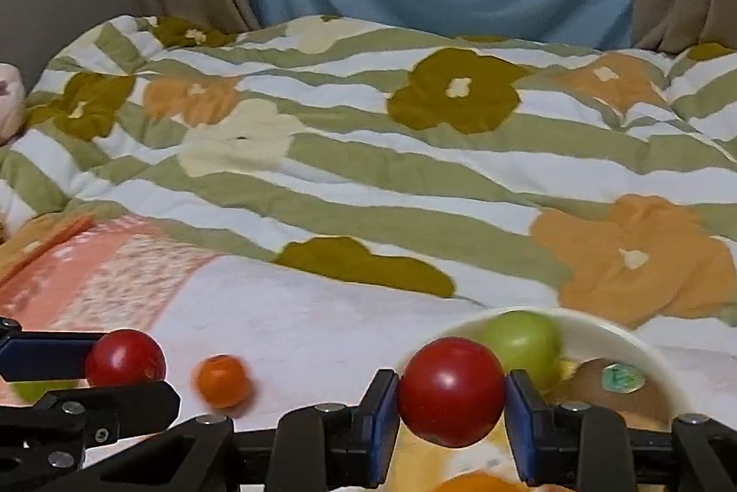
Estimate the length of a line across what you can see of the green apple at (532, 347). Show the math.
Actual size ≈ 4.8 cm
Endpoints: (487, 323), (559, 362)
Apparent size = √((559 - 487)² + (362 - 323)²) = 82 px
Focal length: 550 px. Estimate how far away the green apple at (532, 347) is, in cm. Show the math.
Depth = focal length × actual size / apparent size = 550 × 4.8 / 82 = 32.2 cm
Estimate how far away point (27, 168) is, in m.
0.828
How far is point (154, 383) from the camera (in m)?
0.159
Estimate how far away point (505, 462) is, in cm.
29.5
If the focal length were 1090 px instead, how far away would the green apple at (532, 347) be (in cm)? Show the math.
Depth = focal length × actual size / apparent size = 1090 × 4.8 / 82 = 63.8 cm
